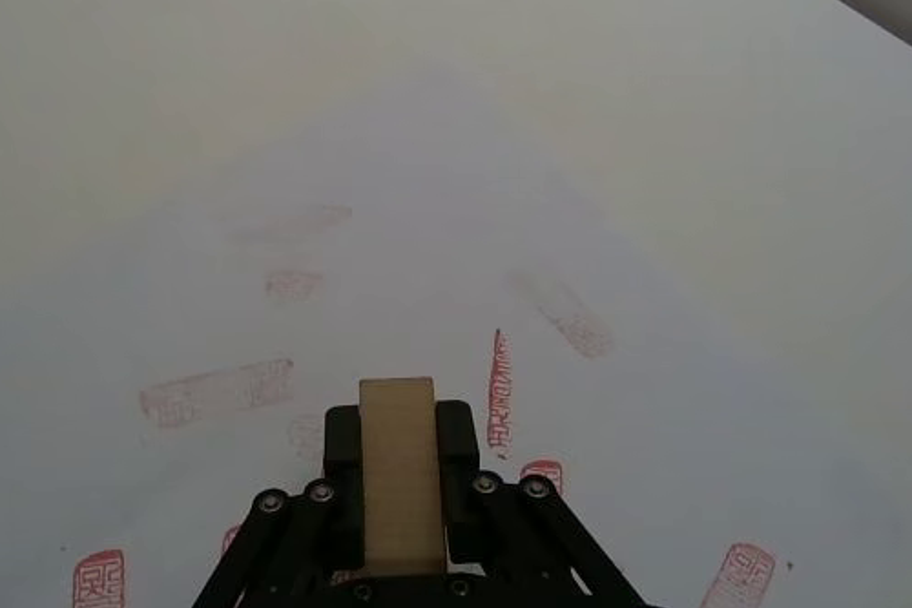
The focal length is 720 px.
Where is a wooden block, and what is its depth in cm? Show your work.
Position in the image: (400, 437)
Edge pixels: (364, 478), (439, 475)
Size in pixels = √((439 - 364)² + (478 - 475)²) = 75 px
Real size ≈ 1.6 cm
Distance from the camera = focal length · real size / size in pixels = 720 · 1.6 / 75 = 15.4 cm
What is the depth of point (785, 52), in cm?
26.5
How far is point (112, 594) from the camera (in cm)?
17.0
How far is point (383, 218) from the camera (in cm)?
22.1
